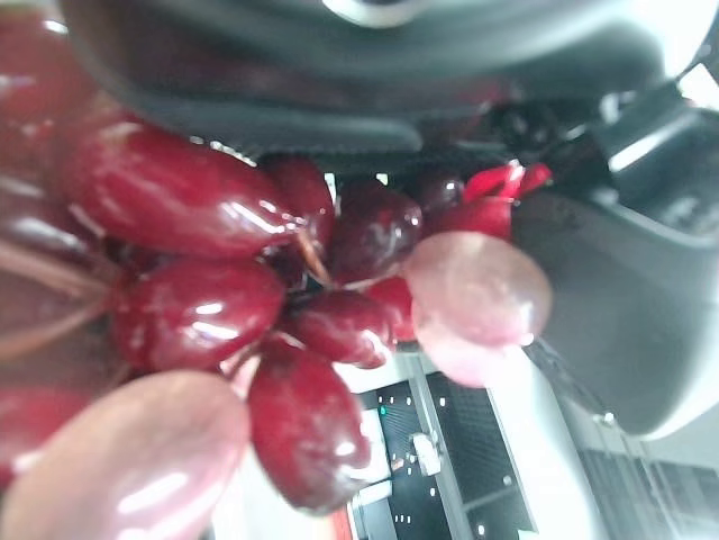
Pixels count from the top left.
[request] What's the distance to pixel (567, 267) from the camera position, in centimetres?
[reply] About 6.6cm.
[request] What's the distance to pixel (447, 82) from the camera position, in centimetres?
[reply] About 4.9cm.
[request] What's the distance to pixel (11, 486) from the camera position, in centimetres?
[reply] About 5.4cm.
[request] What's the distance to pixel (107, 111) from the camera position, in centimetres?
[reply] About 6.3cm.
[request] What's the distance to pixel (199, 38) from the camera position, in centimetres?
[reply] About 4.1cm.
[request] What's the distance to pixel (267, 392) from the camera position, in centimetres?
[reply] About 8.1cm.
